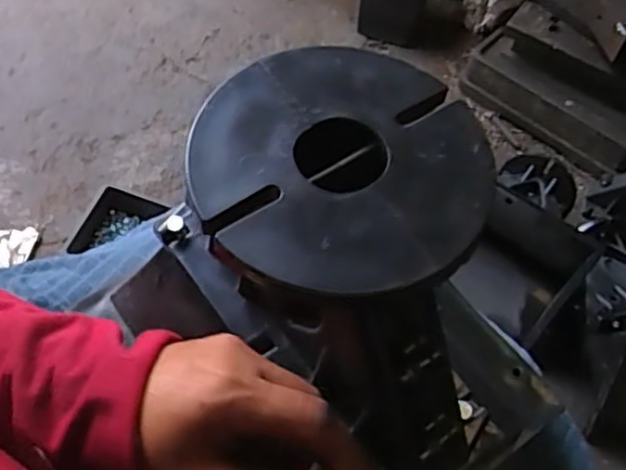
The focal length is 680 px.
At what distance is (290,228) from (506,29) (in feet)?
3.497

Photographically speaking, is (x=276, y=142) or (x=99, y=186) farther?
(x=99, y=186)

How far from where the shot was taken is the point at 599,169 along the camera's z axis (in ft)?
3.826

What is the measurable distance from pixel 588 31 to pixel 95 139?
2.731 feet

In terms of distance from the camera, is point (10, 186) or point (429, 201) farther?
point (10, 186)

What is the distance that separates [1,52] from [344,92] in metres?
1.139

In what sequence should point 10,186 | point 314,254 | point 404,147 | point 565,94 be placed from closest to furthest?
point 314,254, point 404,147, point 10,186, point 565,94

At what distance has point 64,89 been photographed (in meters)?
1.182

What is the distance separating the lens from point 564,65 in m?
1.181

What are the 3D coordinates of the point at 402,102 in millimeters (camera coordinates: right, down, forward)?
(37, -54, 281)

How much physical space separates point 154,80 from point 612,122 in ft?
2.635

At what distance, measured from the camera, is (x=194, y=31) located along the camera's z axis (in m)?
1.296

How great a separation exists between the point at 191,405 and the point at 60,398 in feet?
0.207

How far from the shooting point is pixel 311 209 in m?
0.251

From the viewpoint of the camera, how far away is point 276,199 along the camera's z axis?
9.91 inches

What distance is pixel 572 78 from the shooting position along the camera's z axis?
3.867 feet

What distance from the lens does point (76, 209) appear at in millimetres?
1038

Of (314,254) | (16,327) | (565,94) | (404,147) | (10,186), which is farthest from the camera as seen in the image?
(565,94)

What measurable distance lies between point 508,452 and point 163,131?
0.871 m

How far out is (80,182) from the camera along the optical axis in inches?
42.27

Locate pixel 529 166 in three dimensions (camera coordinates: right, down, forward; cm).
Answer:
(33.0, -10.4, 105.7)

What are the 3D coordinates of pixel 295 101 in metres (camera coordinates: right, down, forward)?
(-0.007, -0.054, 0.275)

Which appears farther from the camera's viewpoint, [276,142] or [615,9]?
[615,9]
